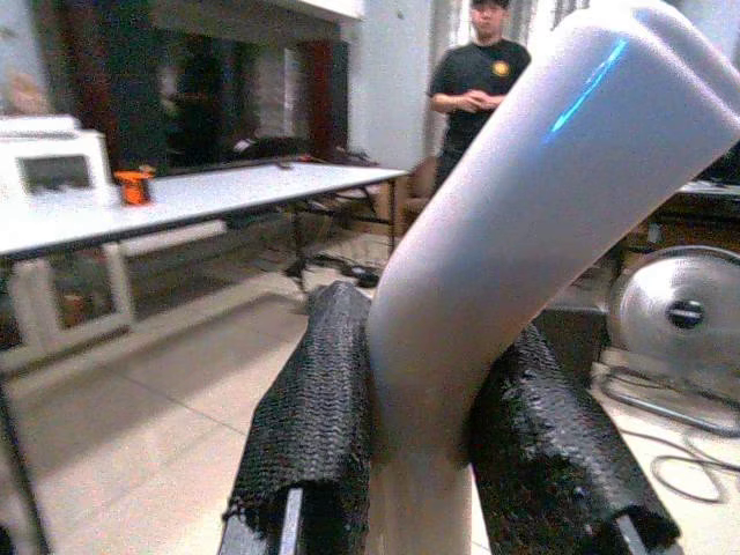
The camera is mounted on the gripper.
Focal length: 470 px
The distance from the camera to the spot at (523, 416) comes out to 6 centimeters.
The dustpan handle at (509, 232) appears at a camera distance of 6 centimeters.
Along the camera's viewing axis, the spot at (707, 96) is 6 centimeters out.
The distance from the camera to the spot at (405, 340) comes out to 7 centimeters.
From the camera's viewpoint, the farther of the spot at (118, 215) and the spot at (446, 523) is the spot at (118, 215).
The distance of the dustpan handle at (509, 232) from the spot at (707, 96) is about 3 centimeters.
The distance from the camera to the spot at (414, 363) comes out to 7 centimeters.
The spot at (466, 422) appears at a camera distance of 7 centimeters.
